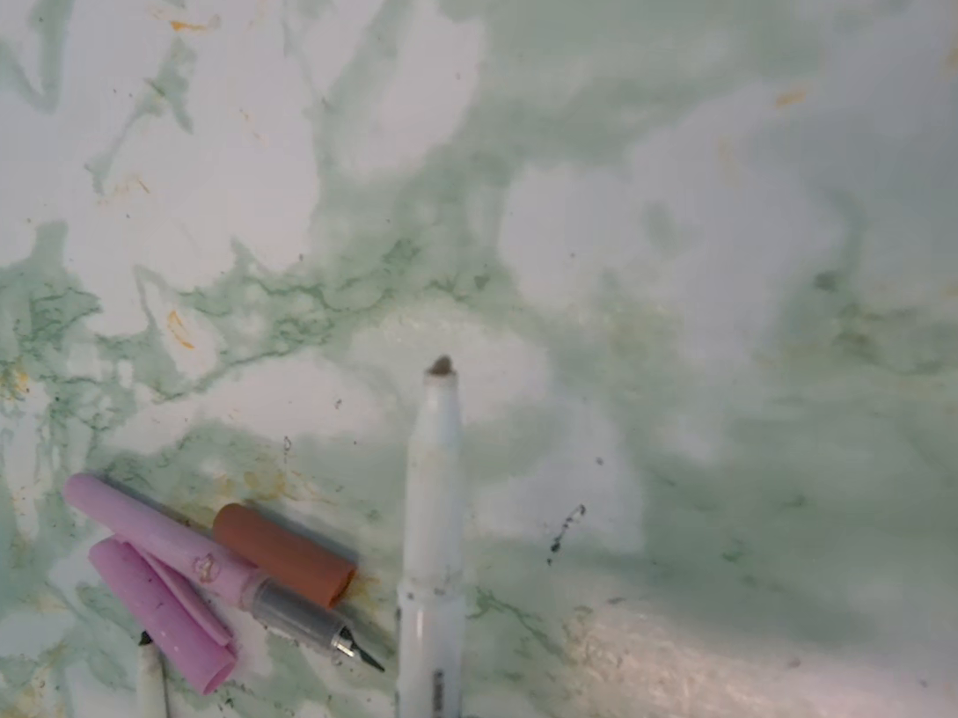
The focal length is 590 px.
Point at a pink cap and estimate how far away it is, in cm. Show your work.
Position in the image: (201, 657)
Edge pixels: (96, 544), (223, 680)
Apparent span = √((223 − 96)² + (680 − 544)²) = 186 px
True span ≈ 5.7 cm
Depth = focal length × true span / apparent span = 590 × 5.7 / 186 = 18.1 cm
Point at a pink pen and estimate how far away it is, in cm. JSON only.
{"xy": [159, 536], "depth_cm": 17.2}
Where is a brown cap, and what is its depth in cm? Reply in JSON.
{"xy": [306, 569], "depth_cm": 14.7}
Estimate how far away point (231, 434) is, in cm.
16.4
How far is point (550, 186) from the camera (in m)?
0.114
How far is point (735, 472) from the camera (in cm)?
10.7
